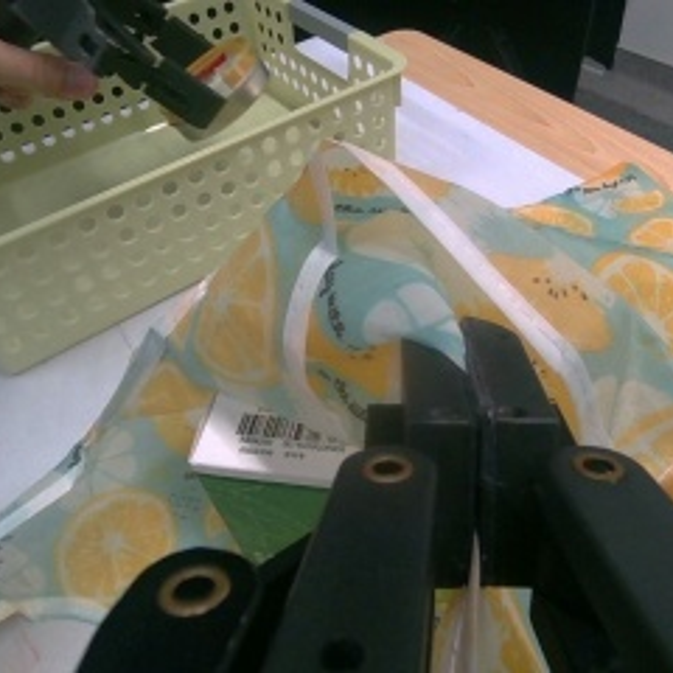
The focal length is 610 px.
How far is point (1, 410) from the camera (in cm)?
31.4
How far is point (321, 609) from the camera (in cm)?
5.2
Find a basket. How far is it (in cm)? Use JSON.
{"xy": [77, 211], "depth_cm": 29.0}
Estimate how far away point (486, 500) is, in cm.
8.1
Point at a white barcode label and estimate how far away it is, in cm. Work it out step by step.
Position in the image: (253, 444)
Opposite edges: (263, 479), (285, 418)
Size in pixels = √((285 - 263)² + (479 - 418)²) = 65 px
Real size ≈ 1.8 cm
Distance = focal length × real size / size in pixels = 610 × 1.8 / 65 = 16.9 cm
